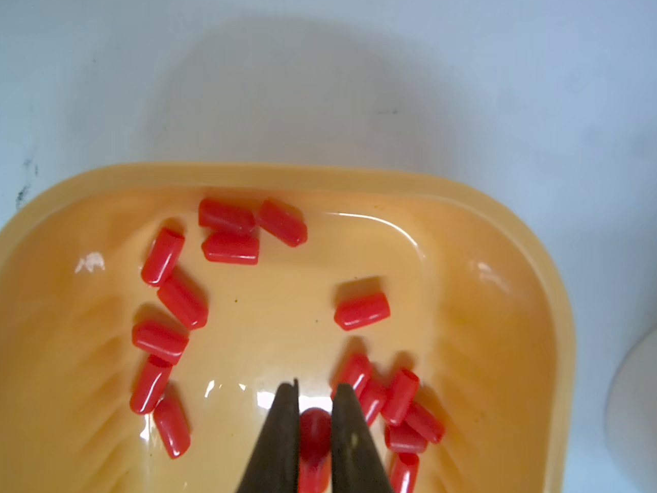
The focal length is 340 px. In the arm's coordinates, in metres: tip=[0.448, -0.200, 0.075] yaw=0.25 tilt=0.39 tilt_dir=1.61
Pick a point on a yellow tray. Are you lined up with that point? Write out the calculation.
Yellow tray: at (2, 274)
Where the gripper would land: (305, 312)
Error right in the image ≈ -0.082 m
Error up in the image ≈ 0.035 m
Image right, in the arm's axes = (cos(yaw), sin(yaw)) = (cos(0.25), sin(0.25)) = (0.969, 0.247)
Image up, in the arm's axes = (-sin(yaw), cos(yaw)) = (-0.247, 0.969)
Move = error right · image right + error up · image up = -0.082 · (0.969, 0.247) + 0.035 · (-0.247, 0.969) = (-0.088, 0.014) m
New position = tip + move = (0.448, -0.200) + (-0.088, 0.014) = (0.360, -0.186) m
Length of the move = √((-0.088)² + 0.014²) = 0.089 m
Lined up (within 0.02 m)? 0.089 ≥ 0.02, so no
